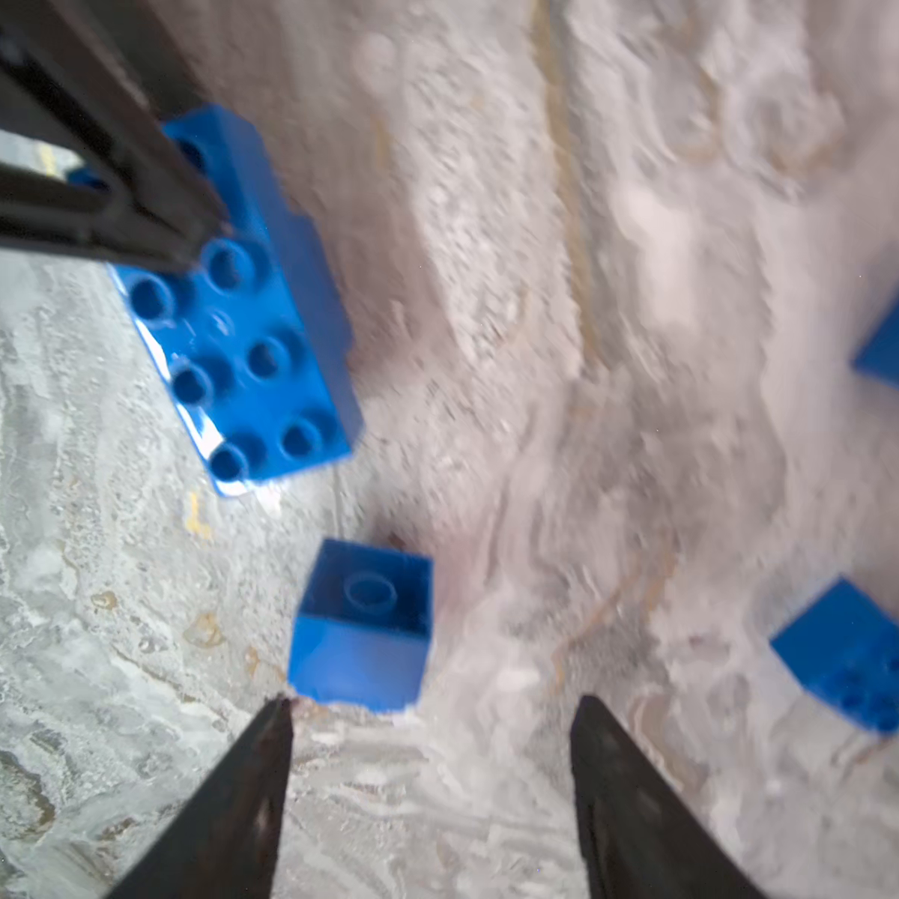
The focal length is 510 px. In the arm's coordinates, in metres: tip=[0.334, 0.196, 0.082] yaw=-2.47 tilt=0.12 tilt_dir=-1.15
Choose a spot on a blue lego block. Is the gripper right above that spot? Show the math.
Blue lego block: pixel (366, 610)
Going straight down, the gripper lands at: (424, 635)
Offset right in the image ≈ -0.014 m
Offset up in the image ≈ 0.003 m
Image right, in the arm's axes = (cos(yaw), sin(yaw)) = (cos(-2.47), sin(-2.47)) = (-0.783, -0.622)
Image up, in the arm's axes = (-sin(yaw), cos(yaw)) = (0.622, -0.783)
Move = offset right × image right + offset up × image up = -0.014 × (-0.783, -0.622) + 0.003 × (0.622, -0.783) = (0.013, 0.006) m
Target = tip + move = (0.334, 0.196) + (0.013, 0.006) = (0.347, 0.202) m
Distance to move = √(0.013² + 0.006²) = 0.014 m
Lined up (within 0.02 m)? 0.014 < 0.02, so yes
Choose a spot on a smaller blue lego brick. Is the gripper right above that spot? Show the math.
Smaller blue lego brick: pixel (855, 660)
Going straight down, the gripper lands at: (424, 635)
Offset right in the image ≈ 0.128 m
Offset up in the image ≈ -0.028 m
Image right, in the arm's axes = (cos(yaw), sin(yaw)) = (cos(-2.47), sin(-2.47)) = (-0.783, -0.622)
Image up, in the arm's axes = (-sin(yaw), cos(yaw)) = (0.622, -0.783)
Move = offset right × image right + offset up × image up = 0.128 × (-0.783, -0.622) + (-0.028) × (0.622, -0.783) = (-0.118, -0.058) m
Target = tip + move = (0.334, 0.196) + (-0.118, -0.058) = (0.216, 0.138) m
Distance to move = √((-0.118)² + (-0.058)²) = 0.131 m
Lined up (within 0.02 m)? 0.131 ≥ 0.02, so no
